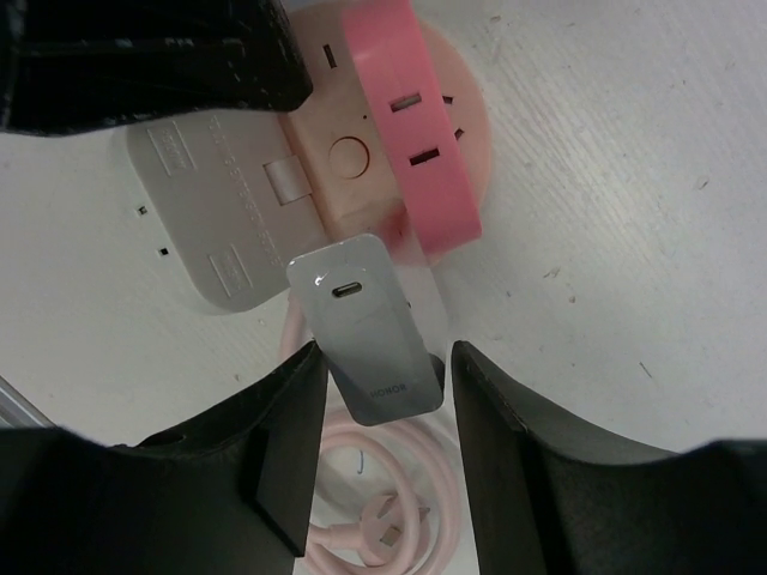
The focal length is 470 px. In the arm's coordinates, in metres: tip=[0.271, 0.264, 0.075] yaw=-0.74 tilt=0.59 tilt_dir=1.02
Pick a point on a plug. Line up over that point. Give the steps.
Plug: pixel (366, 324)
Going straight down, the gripper lands at: (388, 351)
Gap right in the image ≈ -0.004 m
Gap up in the image ≈ 0.016 m
Image right, in the arm's axes = (cos(yaw), sin(yaw)) = (cos(-0.74), sin(-0.74)) = (0.738, -0.674)
Image up, in the arm's axes = (-sin(yaw), cos(yaw)) = (0.674, 0.738)
Move = gap right × image right + gap up × image up = -0.004 × (0.738, -0.674) + 0.016 × (0.674, 0.738) = (0.008, 0.015) m
New position = tip + move = (0.271, 0.264) + (0.008, 0.015) = (0.279, 0.279) m
Length of the move = √(0.008² + 0.015²) = 0.017 m
Lined up to begin with (within 0.02 m)? 0.017 < 0.02, so yes
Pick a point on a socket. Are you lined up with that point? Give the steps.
Socket: pixel (348, 156)
Going straight down, the gripper lands at: (388, 351)
Gap right in the image ≈ -0.019 m
Gap up in the image ≈ 0.058 m
Image right, in the arm's axes = (cos(yaw), sin(yaw)) = (cos(-0.74), sin(-0.74)) = (0.738, -0.674)
Image up, in the arm's axes = (-sin(yaw), cos(yaw)) = (0.674, 0.738)
Move = gap right × image right + gap up × image up = -0.019 × (0.738, -0.674) + 0.058 × (0.674, 0.738) = (0.025, 0.056) m
New position = tip + move = (0.271, 0.264) + (0.025, 0.056) = (0.296, 0.320) m
Length of the move = √(0.025² + 0.056²) = 0.061 m
Lined up (within 0.02 m)? 0.061 ≥ 0.02, so no
